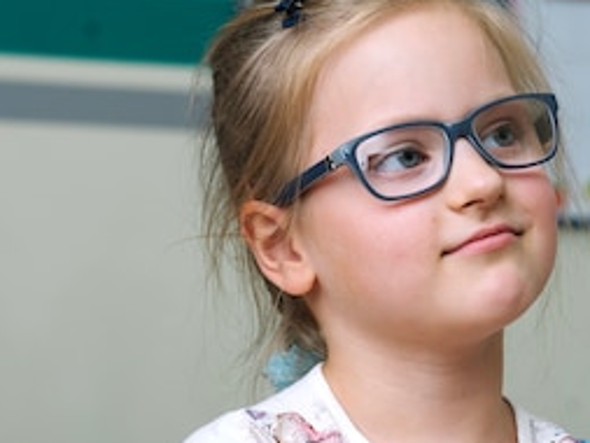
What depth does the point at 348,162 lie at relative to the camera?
1.73 metres

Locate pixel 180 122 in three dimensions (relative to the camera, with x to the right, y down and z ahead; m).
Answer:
(-0.18, -0.15, 3.10)

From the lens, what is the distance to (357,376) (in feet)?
5.62

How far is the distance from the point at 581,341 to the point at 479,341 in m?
1.62

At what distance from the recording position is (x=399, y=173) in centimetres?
172

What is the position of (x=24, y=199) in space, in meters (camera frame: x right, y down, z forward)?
(-0.40, -0.03, 2.99)

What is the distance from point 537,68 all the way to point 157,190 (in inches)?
49.9

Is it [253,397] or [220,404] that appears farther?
[220,404]

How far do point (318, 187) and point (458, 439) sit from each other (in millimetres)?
258

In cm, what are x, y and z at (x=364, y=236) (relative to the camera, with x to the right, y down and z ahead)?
(6, 1, 173)

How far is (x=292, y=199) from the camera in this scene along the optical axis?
1.80 m

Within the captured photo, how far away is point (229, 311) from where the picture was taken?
289 cm

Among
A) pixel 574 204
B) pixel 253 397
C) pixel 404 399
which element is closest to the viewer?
pixel 404 399

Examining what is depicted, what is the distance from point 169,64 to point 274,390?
1.25 m

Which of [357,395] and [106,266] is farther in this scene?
[106,266]

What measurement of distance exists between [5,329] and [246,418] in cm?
136

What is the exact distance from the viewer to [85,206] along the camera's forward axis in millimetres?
3029

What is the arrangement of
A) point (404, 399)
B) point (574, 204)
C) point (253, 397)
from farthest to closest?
point (574, 204)
point (253, 397)
point (404, 399)

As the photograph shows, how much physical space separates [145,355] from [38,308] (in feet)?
0.57

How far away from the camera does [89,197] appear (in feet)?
9.95

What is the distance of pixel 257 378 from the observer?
2.06 metres

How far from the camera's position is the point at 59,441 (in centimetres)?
295

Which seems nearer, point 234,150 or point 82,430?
point 234,150
